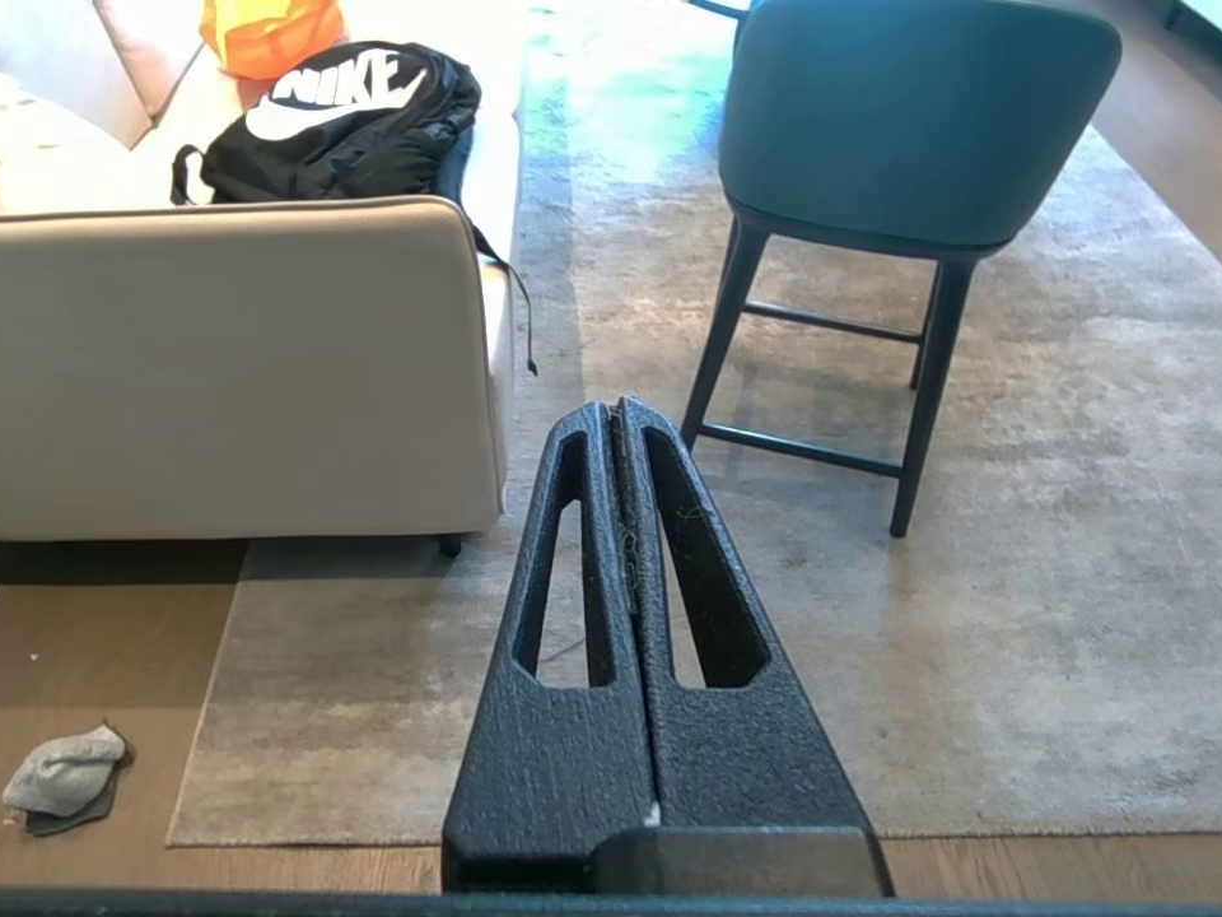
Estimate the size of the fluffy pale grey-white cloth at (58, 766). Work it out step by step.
Real span: about 9.6 cm
Edge pixels: (39, 747), (91, 799)
Apparent span = sqrt((91 - 39)^2 + (799 - 747)^2) = 74 px
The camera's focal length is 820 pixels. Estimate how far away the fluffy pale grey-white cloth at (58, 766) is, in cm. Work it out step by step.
Distance = focal length * real span / apparent span = 820 * 9.6 / 74 = 106.4 cm
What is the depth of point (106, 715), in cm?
117.0
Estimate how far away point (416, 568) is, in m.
1.30
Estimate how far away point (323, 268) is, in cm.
83.2
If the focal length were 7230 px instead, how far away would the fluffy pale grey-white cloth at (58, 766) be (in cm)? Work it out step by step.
Distance = focal length * real span / apparent span = 7230 * 9.6 / 74 = 937.9 cm
